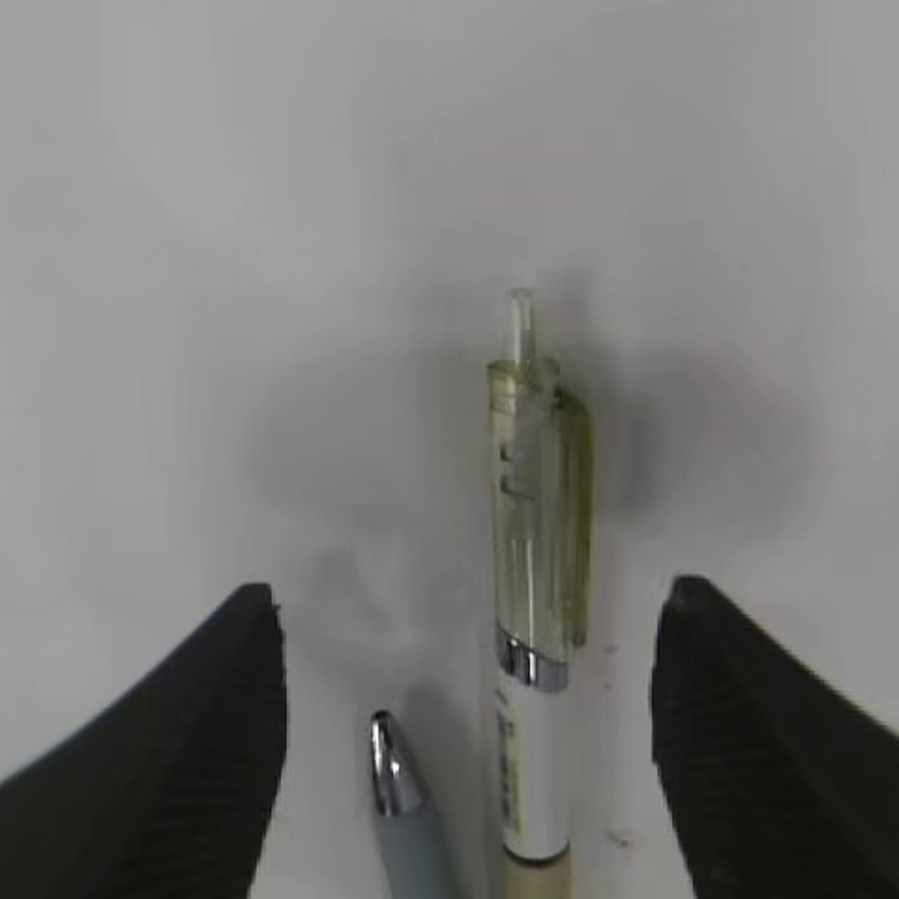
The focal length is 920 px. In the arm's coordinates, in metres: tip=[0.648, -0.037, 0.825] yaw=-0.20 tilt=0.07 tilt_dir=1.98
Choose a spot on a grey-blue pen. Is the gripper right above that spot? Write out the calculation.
Grey-blue pen: pixel (405, 813)
Spot straight below the gripper: (469, 509)
Offset right in the image ≈ -0.009 m
Offset up in the image ≈ -0.050 m
Image right, in the arm's axes = (cos(yaw), sin(yaw)) = (cos(-0.20), sin(-0.20)) = (0.980, -0.199)
Image up, in the arm's axes = (-sin(yaw), cos(yaw)) = (0.199, 0.980)
Move = offset right × image right + offset up × image up = -0.009 × (0.980, -0.199) + (-0.050) × (0.199, 0.980) = (-0.019, -0.047) m
Target = tip + move = (0.648, -0.037) + (-0.019, -0.047) = (0.629, -0.084) m
Distance to move = √((-0.019)² + (-0.047)²) = 0.051 m
Lined up (within 0.02 m)? 0.051 ≥ 0.02, so no
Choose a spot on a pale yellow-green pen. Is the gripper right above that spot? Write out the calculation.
Pale yellow-green pen: pixel (538, 617)
Spot straight below the gripper: (469, 509)
Offset right in the image ≈ 0.012 m
Offset up in the image ≈ -0.013 m
Image right, in the arm's axes = (cos(yaw), sin(yaw)) = (cos(-0.20), sin(-0.20)) = (0.980, -0.199)
Image up, in the arm's axes = (-sin(yaw), cos(yaw)) = (0.199, 0.980)
Move = offset right × image right + offset up × image up = 0.012 × (0.980, -0.199) + (-0.013) × (0.199, 0.980) = (0.009, -0.015) m
Target = tip + move = (0.648, -0.037) + (0.009, -0.015) = (0.657, -0.052) m
Distance to move = √(0.009² + (-0.015)²) = 0.017 m
Lined up (within 0.02 m)? 0.017 < 0.02, so yes
